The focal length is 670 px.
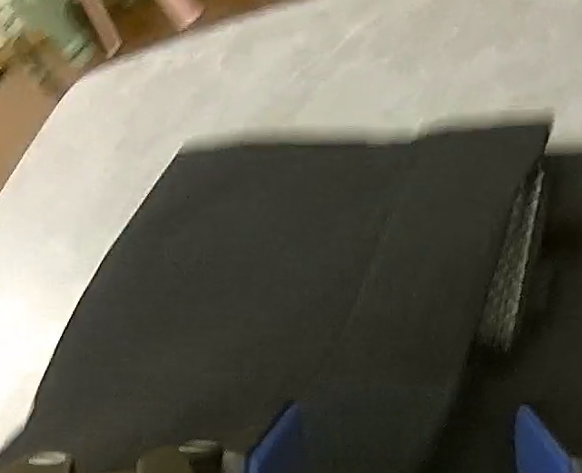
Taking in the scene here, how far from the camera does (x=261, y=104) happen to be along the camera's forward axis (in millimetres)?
356

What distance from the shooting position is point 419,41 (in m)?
0.323

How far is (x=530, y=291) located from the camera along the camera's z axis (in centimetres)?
19.3

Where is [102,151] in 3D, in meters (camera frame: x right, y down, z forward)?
(-0.118, -0.053, 0.411)

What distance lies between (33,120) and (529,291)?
2145 millimetres

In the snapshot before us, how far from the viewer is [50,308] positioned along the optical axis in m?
0.332

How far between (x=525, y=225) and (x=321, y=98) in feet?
0.518

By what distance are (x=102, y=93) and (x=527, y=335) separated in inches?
14.68

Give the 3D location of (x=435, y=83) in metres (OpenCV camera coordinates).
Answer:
(0.063, -0.069, 0.295)

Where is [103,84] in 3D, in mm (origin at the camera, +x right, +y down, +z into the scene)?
(-138, -109, 475)

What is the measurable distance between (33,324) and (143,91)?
17.6cm

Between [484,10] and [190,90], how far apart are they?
0.598 feet

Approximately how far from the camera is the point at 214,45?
1.399 feet

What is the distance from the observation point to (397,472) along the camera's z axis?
0.496 feet

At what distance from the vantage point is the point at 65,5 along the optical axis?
2.105 metres

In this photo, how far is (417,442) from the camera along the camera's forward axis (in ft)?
0.501

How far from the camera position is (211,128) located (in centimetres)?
36.5
